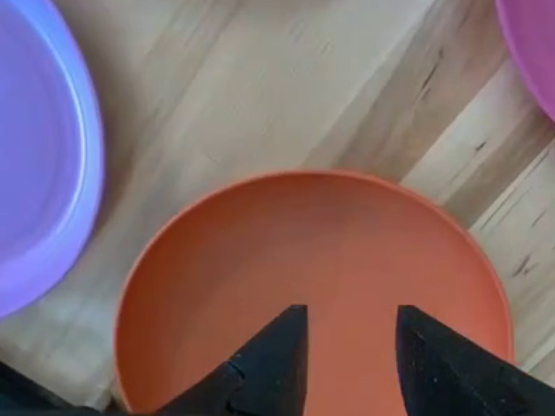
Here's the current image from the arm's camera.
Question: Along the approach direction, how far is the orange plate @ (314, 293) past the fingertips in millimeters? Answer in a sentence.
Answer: The forward offset of the orange plate @ (314, 293) from the gripper's fingertips along the approach axis is 126 mm.

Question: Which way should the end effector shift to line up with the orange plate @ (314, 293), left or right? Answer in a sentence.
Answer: Horizontally, the orange plate @ (314, 293) is offset from the gripper to the left.

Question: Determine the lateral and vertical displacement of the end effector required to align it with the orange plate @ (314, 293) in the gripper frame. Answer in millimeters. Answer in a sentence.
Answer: The in-plane displacement from the gripper axis to the orange plate @ (314, 293) amounts to 12 mm to the left and 52 mm down.

